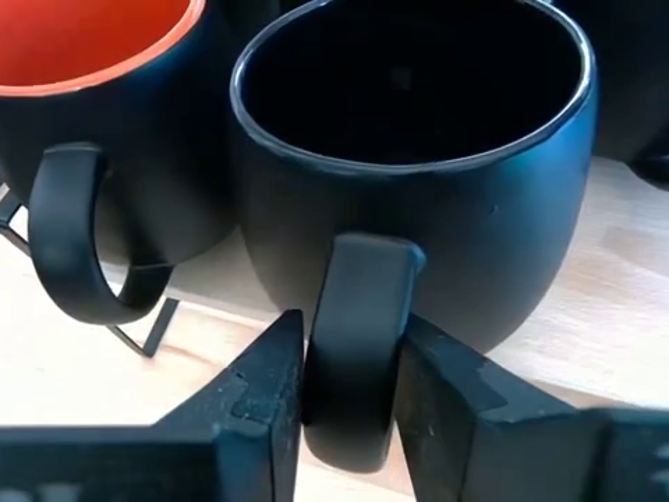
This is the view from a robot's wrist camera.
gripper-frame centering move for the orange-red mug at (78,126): Left by 7.1cm; up by 4.5cm.
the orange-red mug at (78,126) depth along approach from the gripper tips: 3.1cm.
